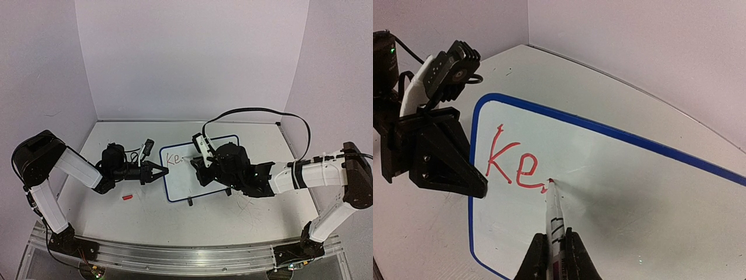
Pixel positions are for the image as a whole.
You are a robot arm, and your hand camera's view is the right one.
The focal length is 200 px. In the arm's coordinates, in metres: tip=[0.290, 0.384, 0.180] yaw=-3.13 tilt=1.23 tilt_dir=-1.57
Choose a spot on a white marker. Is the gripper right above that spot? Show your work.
White marker: pixel (556, 219)
Spot straight below the gripper: (559, 241)
Offset right in the image: about -0.002 m
Offset up in the image: about 0.012 m
Image right, in the arm's axes = (cos(yaw), sin(yaw)) = (cos(-3.13), sin(-3.13)) = (-1.000, -0.012)
Image up, in the arm's axes = (-sin(yaw), cos(yaw)) = (0.012, -1.000)
Move = offset right * image right + offset up * image up = -0.002 * (-1.000, -0.012) + 0.012 * (0.012, -1.000) = (0.002, -0.012) m
Goal = tip + move = (0.290, 0.384) + (0.002, -0.012) = (0.292, 0.372) m
Length of the move = sqrt(0.002^2 + (-0.012)^2) = 0.012 m
Lined up (within 0.02 m)? 0.012 < 0.02, so yes
